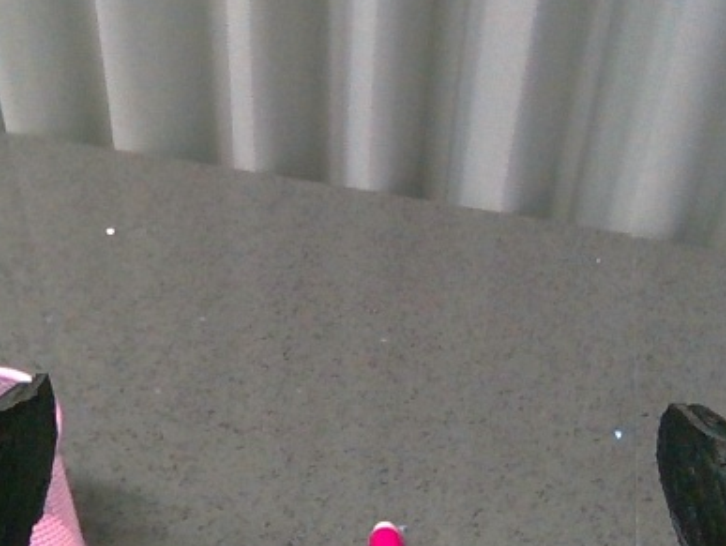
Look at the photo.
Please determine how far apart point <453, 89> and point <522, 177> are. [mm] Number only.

99

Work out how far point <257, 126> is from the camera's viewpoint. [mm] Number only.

680

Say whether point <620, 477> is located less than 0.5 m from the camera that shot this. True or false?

True.

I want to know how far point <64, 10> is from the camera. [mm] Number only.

676

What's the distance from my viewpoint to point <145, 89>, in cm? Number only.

68.2

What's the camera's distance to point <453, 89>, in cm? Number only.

66.5

